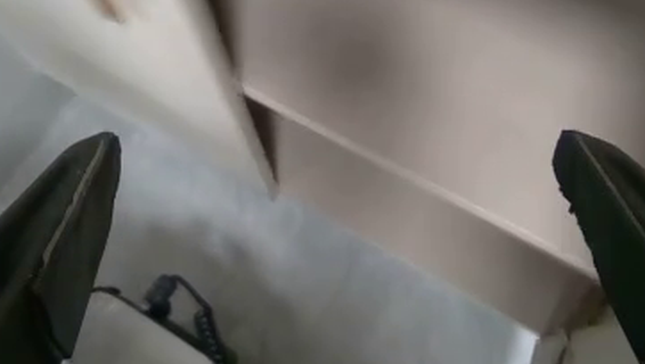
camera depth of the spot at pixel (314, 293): 87.2 cm
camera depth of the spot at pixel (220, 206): 92.0 cm
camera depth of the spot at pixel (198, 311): 86.7 cm
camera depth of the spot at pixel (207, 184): 93.1 cm
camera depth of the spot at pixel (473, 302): 84.6 cm
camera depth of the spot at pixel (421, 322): 84.7 cm
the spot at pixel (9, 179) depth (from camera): 94.0 cm
